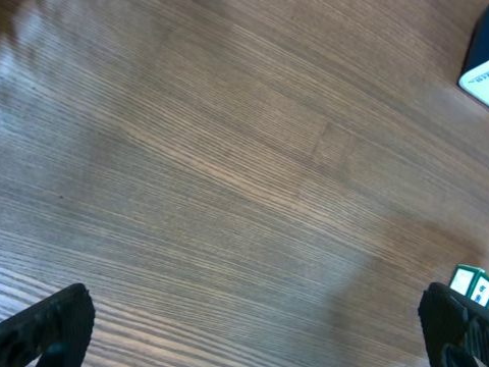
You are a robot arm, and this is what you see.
<question>Tell the distance of the fingers tips to the small green-and-white cardboard box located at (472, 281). (in centimeters) Round it.</question>
<answer>35</answer>
